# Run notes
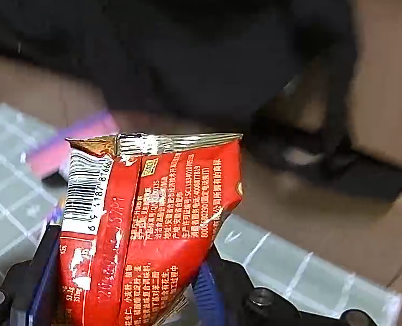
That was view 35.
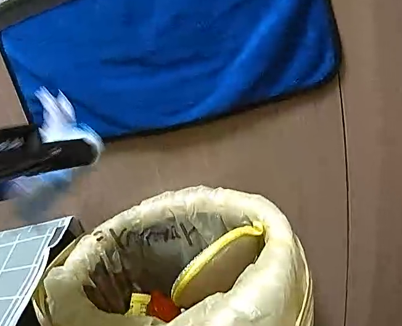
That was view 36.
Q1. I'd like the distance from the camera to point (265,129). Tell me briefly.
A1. Point (265,129) sits 433 mm from the camera.

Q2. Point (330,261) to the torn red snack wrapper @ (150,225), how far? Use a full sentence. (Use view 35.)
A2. The 3D distance between point (330,261) and the torn red snack wrapper @ (150,225) comes to 268 mm.

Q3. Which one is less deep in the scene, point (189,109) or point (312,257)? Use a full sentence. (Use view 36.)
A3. For point (189,109) versus point (312,257), closer to the camera is point (189,109).

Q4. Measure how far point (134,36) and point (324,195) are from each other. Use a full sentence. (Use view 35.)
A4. The segment joining point (134,36) and point (324,195) has a length of 218 mm.

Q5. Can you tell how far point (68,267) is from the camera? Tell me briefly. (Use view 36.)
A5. Looking through the camera, point (68,267) is about 352 mm away.

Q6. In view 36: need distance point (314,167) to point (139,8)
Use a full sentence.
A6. A string stretched from point (314,167) to point (139,8) would measure 270 mm.

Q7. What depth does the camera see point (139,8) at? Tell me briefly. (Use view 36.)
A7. Point (139,8) appears at a camera distance of 379 mm.

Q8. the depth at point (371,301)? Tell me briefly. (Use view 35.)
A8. The distance between the lens and point (371,301) is 264 mm.

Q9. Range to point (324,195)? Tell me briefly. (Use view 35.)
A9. By my estimate, point (324,195) is 282 mm from the camera.

